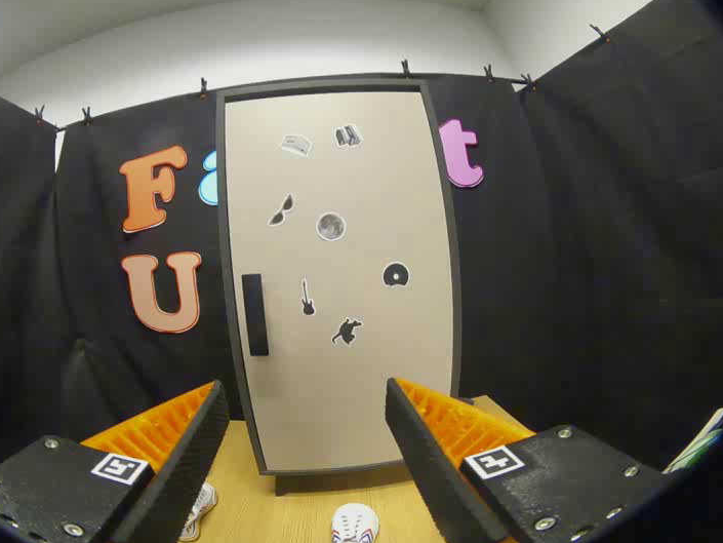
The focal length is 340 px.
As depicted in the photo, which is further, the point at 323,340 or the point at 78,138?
the point at 78,138

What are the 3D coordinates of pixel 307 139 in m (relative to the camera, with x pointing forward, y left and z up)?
(0.475, 0.079, 0.233)

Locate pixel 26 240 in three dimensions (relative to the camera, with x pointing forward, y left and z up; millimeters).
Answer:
(645, 1023, 82)

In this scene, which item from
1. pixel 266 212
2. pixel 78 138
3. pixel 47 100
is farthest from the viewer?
pixel 47 100

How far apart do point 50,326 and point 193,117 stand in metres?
0.95

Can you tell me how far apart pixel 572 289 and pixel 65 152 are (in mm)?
1928

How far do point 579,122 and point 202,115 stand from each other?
1318 millimetres

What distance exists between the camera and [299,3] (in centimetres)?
124.0

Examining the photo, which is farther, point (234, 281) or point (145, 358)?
point (145, 358)

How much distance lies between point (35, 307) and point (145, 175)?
63.2 centimetres

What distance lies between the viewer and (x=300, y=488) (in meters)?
0.61

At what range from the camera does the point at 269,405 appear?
1.665 ft

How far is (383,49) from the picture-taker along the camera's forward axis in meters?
1.32

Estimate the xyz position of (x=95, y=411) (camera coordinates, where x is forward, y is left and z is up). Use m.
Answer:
(0.793, 0.875, -0.592)

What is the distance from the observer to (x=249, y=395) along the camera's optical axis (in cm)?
50.4

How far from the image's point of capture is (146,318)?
0.93m

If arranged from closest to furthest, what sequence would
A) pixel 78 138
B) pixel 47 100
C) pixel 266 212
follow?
pixel 266 212
pixel 78 138
pixel 47 100

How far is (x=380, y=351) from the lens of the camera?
1.685ft

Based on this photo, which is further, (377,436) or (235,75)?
(235,75)

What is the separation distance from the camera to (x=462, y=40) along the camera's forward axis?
1.41 m

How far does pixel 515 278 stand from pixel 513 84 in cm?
92.7

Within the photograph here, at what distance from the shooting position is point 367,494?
1.934ft

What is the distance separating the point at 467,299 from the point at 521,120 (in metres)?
0.80
